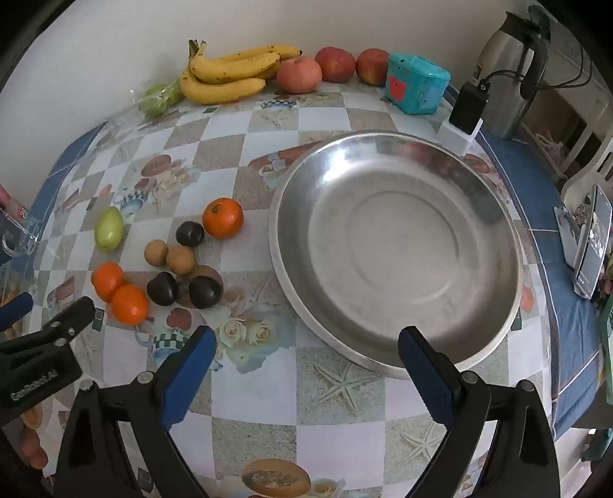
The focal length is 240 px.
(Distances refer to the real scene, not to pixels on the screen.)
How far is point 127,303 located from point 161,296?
34 mm

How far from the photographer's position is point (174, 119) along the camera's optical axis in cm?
30.1

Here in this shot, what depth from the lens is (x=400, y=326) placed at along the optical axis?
168 mm

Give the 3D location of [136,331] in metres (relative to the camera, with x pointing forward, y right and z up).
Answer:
(0.171, -0.157, -0.063)

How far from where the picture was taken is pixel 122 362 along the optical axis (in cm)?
15.9

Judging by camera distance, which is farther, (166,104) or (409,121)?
(166,104)

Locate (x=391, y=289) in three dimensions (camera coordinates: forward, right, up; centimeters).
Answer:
(18.1, 7.0, -2.1)

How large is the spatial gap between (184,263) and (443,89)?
1.328 ft

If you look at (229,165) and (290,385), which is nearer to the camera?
(290,385)

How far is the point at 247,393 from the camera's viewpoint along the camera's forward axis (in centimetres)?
15.4

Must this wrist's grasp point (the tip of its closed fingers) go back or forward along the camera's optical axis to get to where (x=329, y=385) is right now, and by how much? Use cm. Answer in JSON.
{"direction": "forward", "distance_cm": 2.5}

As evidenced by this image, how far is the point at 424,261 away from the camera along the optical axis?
0.622 ft

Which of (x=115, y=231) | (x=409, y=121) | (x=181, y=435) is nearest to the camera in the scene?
(x=181, y=435)

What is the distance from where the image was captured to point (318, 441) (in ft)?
0.449

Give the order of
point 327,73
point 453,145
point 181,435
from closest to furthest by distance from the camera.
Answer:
point 181,435, point 453,145, point 327,73

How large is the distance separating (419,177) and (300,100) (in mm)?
214

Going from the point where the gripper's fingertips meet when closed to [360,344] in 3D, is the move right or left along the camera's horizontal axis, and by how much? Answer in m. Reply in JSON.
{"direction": "right", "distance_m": 0.036}

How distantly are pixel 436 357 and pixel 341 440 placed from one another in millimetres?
115

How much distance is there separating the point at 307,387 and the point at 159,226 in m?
0.214

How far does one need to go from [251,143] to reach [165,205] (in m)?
0.125

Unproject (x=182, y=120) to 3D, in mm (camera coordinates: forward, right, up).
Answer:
(296, -202, 237)

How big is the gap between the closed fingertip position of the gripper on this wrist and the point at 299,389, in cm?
6.1

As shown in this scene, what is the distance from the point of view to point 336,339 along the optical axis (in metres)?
0.137

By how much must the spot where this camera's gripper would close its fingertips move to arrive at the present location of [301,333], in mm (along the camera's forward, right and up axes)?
(42, -4, -16)

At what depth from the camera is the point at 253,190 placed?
22.6cm

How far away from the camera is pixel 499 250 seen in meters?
0.173
